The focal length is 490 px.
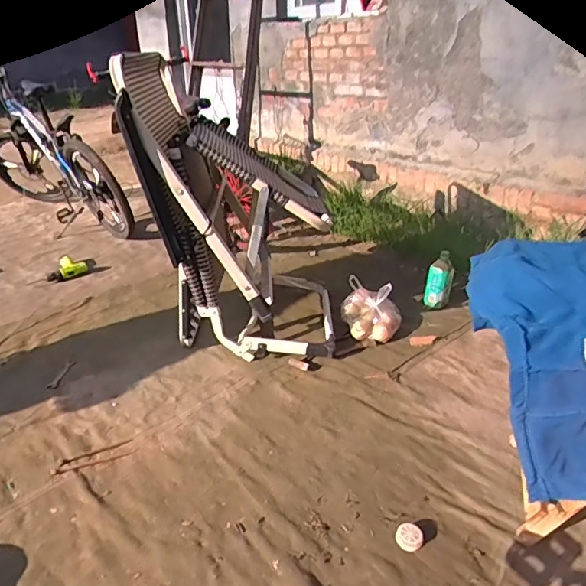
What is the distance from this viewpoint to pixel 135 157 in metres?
1.21

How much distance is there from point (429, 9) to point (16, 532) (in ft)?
8.09

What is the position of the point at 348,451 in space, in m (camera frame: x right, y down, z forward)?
(0.136, 0.389, 1.209)

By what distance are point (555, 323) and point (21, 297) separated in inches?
73.82

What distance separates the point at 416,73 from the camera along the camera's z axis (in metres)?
2.39

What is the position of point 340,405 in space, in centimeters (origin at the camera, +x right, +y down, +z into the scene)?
(12.9, 30.7, 135.3)

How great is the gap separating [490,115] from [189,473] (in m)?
1.92

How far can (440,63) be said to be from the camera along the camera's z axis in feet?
7.47

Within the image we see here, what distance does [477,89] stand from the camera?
215.6 centimetres

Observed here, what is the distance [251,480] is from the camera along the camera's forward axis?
45.27 inches

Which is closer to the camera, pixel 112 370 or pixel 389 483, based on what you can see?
pixel 389 483

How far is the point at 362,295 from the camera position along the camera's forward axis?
5.596 ft

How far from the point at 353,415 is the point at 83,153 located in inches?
66.39

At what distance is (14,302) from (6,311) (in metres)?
0.06

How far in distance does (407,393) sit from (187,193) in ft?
2.68

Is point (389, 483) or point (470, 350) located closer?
point (389, 483)

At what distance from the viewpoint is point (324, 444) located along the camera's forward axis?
122.8 cm

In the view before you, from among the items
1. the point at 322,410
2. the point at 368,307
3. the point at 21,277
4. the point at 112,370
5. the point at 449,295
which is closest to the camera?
the point at 322,410

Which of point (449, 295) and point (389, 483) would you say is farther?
point (449, 295)

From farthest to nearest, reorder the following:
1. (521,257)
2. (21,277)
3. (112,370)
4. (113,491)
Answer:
(21,277)
(112,370)
(113,491)
(521,257)

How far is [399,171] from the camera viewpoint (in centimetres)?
264.6

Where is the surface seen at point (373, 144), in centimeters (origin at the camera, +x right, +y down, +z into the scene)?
(44.6, -82.3, 273.0)

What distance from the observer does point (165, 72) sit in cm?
157.2
